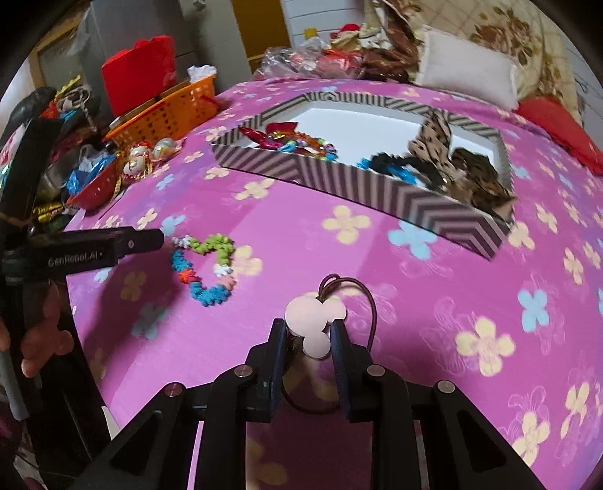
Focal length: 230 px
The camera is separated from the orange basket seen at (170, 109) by 15.2in.
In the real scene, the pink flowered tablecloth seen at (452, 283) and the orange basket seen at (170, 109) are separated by 24.4in, point to point.
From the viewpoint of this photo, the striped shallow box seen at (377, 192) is 6.5in away.
